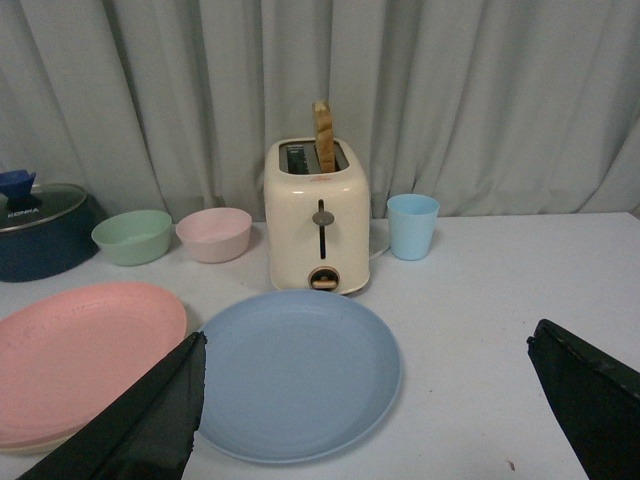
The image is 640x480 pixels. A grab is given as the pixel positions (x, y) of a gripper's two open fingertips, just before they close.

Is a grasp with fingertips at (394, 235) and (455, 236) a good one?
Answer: No

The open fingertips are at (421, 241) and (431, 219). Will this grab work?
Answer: Yes

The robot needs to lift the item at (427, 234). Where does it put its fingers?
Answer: [[380, 227], [440, 234]]

